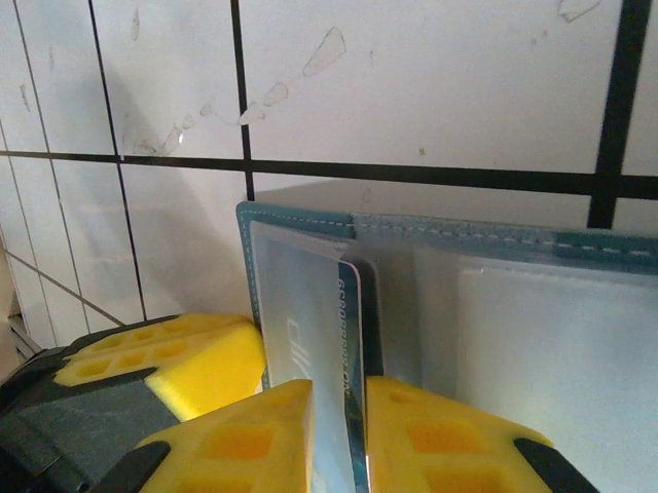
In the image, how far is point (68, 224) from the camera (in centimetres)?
26.7

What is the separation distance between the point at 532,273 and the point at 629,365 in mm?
22

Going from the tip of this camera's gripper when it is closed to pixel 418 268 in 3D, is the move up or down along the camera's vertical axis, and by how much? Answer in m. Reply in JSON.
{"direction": "up", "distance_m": 0.030}

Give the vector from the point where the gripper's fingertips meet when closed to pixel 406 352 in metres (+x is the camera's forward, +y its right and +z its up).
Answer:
(0.011, 0.018, 0.008)

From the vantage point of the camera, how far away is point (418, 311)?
3.84 inches

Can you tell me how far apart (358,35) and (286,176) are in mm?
44

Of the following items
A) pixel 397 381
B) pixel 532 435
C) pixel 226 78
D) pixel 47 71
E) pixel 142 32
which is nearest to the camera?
pixel 532 435

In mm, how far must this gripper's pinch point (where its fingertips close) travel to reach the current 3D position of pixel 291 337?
35

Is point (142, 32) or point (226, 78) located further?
point (142, 32)

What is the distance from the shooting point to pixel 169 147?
0.534 ft

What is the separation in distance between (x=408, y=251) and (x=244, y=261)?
0.072 metres

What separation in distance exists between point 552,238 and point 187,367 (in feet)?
0.335

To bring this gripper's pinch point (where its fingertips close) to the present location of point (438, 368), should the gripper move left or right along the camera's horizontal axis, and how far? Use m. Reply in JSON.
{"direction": "right", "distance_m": 0.025}

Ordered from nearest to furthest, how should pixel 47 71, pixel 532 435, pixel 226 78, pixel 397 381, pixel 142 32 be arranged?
1. pixel 532 435
2. pixel 397 381
3. pixel 226 78
4. pixel 142 32
5. pixel 47 71

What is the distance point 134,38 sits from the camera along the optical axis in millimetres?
160

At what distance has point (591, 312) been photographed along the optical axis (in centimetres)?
7.3

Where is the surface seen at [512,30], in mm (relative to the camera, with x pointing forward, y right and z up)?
(75, 34, 41)

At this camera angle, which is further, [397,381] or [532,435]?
[397,381]

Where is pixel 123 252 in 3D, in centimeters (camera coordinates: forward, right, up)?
(21.8, -11.0, -0.1)

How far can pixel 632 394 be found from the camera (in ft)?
0.232

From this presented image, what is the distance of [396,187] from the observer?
0.099m

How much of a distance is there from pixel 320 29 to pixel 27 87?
246 millimetres

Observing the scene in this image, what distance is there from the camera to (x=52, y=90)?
0.227m

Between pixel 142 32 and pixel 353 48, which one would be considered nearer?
pixel 353 48

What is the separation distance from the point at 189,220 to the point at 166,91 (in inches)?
1.97

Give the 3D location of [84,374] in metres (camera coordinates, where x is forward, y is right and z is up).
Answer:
(0.127, -0.077, -0.039)

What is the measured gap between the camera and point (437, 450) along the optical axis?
69 millimetres
